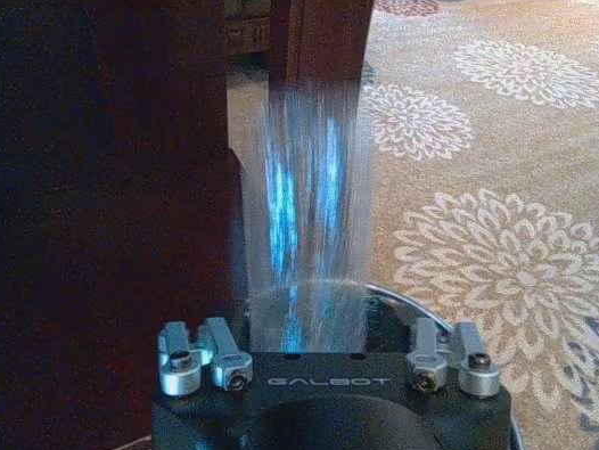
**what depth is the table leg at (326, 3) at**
11.4 in

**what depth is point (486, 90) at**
46.8 in

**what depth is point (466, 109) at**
43.3 in

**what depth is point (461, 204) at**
33.1 in

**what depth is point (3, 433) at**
17.1 in

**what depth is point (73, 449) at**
17.0 in

